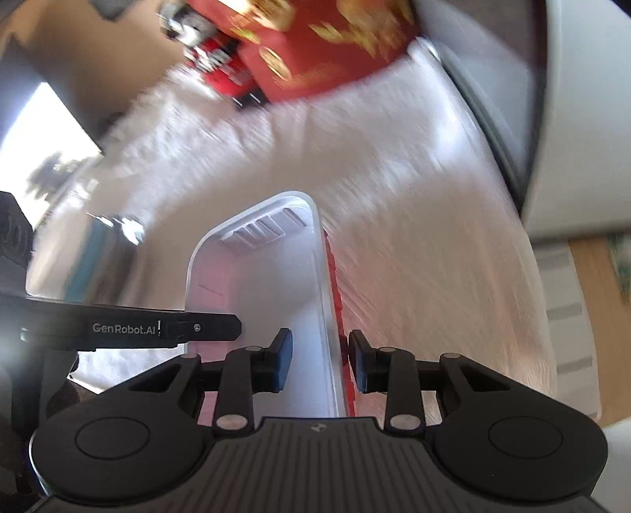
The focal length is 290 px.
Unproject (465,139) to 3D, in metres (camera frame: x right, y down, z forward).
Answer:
(0.122, -0.106, 0.208)

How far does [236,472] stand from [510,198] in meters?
0.215

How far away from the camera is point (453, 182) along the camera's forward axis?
213mm

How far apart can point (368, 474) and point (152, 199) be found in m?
0.500

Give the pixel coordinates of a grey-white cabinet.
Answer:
(583, 118)

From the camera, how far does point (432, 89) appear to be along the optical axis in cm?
28.5

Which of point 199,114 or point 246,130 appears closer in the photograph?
point 246,130

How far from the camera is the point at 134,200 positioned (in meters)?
0.458

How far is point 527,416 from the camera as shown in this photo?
0.164 feet

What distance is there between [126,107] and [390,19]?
59.5 cm

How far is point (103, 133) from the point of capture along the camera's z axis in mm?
546

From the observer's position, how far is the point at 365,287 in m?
0.218

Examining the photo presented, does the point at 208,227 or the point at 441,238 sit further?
the point at 208,227

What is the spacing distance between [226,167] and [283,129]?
92 millimetres

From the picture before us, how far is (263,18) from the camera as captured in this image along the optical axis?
0.848ft

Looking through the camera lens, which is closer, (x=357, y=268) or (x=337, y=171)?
(x=357, y=268)

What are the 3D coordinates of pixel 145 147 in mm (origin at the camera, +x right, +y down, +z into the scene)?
(-349, -240, 487)

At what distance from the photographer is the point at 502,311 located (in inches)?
6.54
